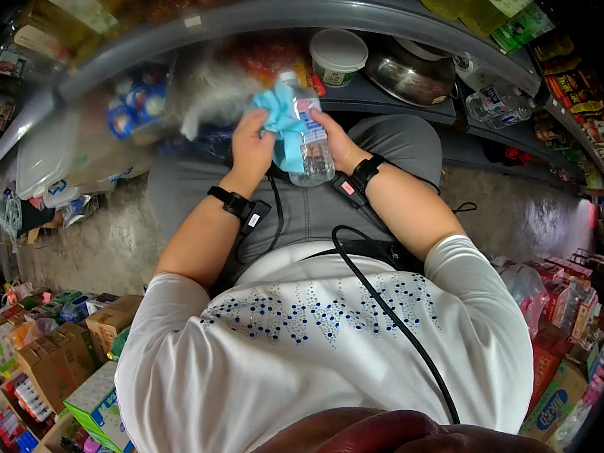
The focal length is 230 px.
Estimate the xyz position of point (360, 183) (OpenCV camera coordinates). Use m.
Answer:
(0.111, -0.081, 0.426)

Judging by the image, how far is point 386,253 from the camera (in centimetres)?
39.9

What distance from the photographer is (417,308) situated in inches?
8.36

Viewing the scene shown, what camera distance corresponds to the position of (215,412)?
5.41 inches

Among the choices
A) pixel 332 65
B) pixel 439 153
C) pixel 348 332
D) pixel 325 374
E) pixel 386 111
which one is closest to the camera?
pixel 325 374

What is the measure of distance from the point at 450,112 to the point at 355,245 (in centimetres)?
52.1

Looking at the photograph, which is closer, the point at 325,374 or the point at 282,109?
the point at 325,374

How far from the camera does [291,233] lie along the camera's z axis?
18.03 inches

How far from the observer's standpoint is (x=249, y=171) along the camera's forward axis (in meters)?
0.393

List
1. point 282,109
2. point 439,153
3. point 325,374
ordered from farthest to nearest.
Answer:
point 439,153 > point 282,109 > point 325,374

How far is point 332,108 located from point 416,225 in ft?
1.216

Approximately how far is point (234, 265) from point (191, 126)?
0.325m

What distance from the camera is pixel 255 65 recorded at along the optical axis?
1.482 feet

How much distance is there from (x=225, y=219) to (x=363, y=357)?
32.3 centimetres

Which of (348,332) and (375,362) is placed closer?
(375,362)

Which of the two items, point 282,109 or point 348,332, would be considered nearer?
point 348,332

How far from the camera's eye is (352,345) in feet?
0.633

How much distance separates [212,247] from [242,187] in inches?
4.75

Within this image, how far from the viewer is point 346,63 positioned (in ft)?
1.305

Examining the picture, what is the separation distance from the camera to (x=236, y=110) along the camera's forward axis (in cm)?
48.2

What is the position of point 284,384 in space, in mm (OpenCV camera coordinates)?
(-12, 129, 158)

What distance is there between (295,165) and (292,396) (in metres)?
0.349

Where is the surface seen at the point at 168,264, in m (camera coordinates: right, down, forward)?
(-0.249, 0.069, 0.378)
